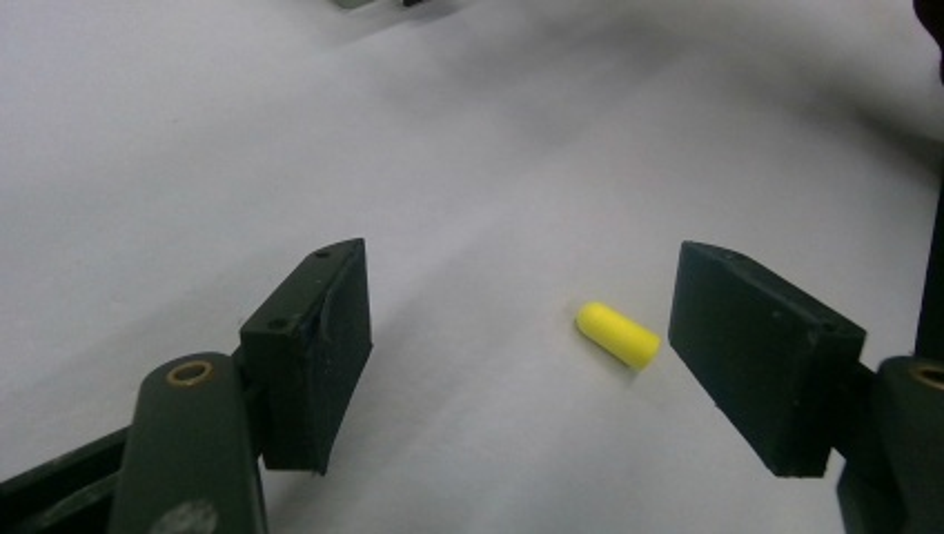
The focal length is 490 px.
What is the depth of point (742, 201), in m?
0.213
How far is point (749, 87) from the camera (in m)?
0.261
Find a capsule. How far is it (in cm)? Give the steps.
Location: (617, 334)
Endpoints: (577, 312), (654, 357)
Size in the image = sqrt((654 - 577)**2 + (357 - 312)**2) = 89 px
True size ~ 2.6 cm
Distance = focal length * true size / size in the image = 490 * 2.6 / 89 = 14.3 cm
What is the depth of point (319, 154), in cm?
15.3
